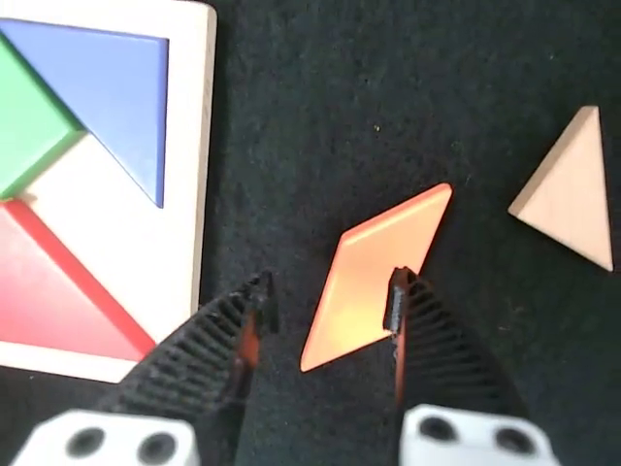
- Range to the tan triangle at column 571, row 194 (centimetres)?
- 12.5 cm
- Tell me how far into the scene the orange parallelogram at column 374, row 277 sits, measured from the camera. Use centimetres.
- 13.8 cm
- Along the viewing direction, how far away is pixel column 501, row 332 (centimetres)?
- 14.8 cm
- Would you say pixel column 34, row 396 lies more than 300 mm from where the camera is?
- No
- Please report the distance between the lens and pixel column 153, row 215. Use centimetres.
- 13.8 cm
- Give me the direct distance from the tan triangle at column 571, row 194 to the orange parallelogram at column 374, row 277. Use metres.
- 0.061 m
